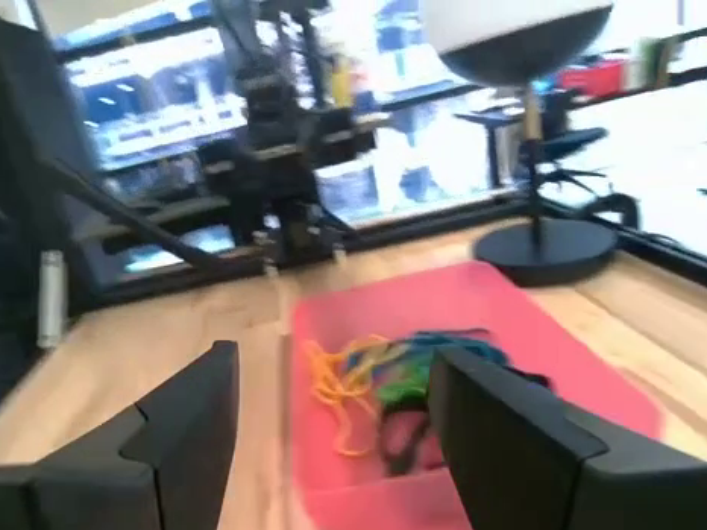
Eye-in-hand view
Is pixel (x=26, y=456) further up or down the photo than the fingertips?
Down
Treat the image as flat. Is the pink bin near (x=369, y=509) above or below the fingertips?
Below
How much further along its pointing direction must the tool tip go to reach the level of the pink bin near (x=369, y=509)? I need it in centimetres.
About 8.6 centimetres
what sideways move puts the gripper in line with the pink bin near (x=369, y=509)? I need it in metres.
Right 0.026 metres
